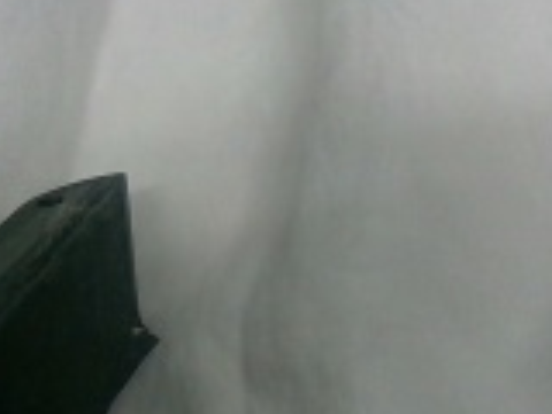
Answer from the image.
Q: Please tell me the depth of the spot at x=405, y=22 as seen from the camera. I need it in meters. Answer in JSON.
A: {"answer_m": 0.146}
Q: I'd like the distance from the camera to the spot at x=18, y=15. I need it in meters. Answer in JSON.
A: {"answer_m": 0.156}
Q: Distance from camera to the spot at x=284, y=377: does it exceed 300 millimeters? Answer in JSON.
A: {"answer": false}
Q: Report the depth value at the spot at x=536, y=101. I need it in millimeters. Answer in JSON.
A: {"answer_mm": 135}
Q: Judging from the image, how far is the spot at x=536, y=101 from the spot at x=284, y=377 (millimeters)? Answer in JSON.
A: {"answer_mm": 70}
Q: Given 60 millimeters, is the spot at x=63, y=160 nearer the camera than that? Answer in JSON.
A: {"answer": false}
